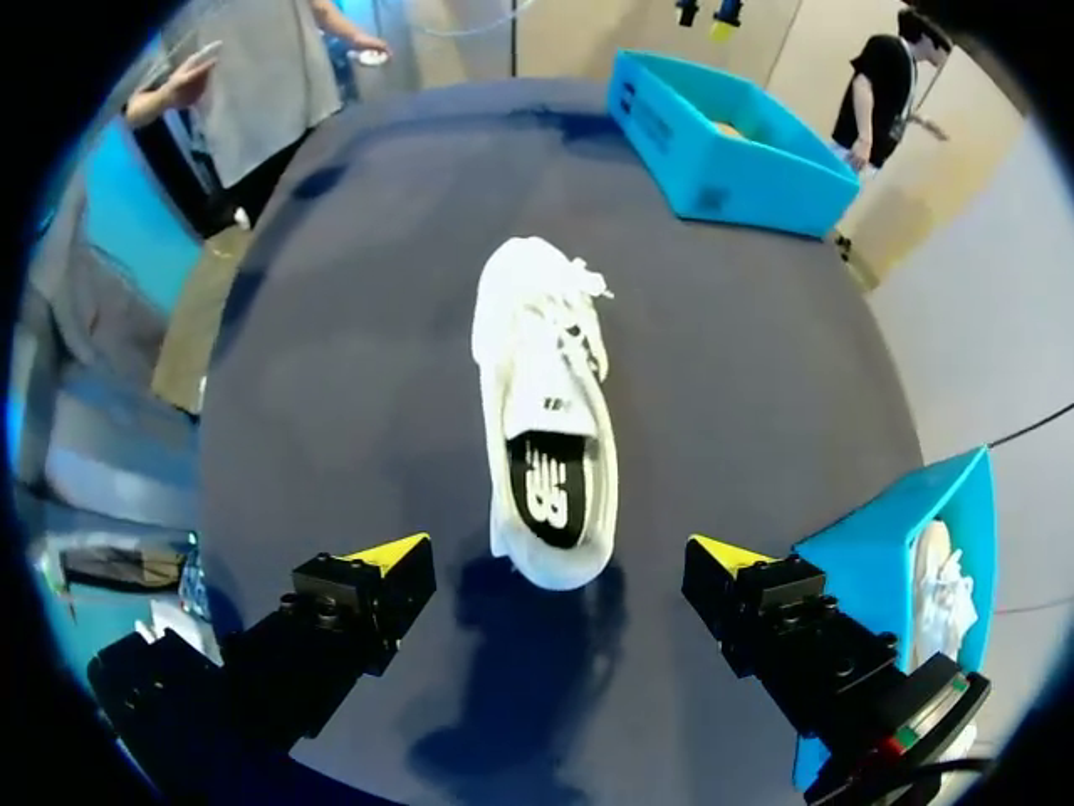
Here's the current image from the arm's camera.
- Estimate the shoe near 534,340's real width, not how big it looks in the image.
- 2.9 inches
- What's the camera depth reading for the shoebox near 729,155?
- 11.3 inches
